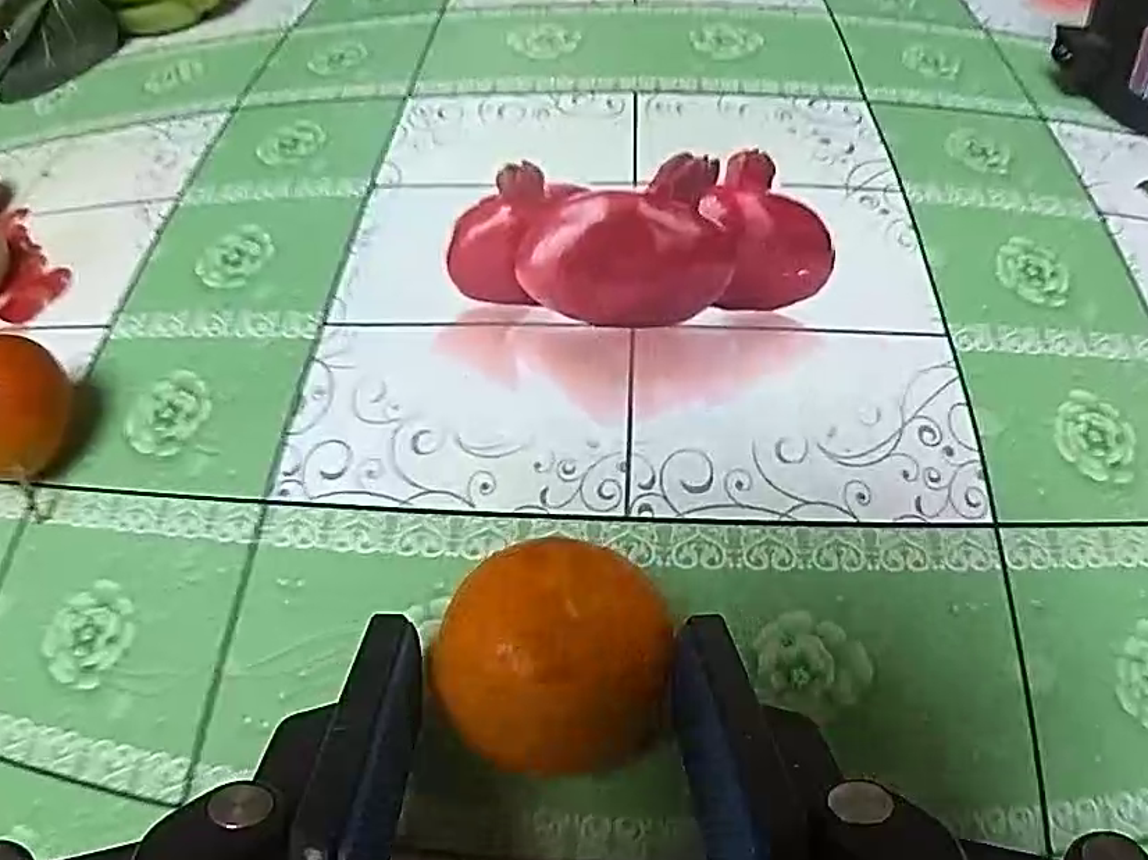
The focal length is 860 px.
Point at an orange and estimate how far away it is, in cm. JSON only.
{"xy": [555, 663], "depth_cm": 10.4}
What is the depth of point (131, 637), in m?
0.14
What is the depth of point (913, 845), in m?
0.07
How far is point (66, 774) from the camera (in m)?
0.13
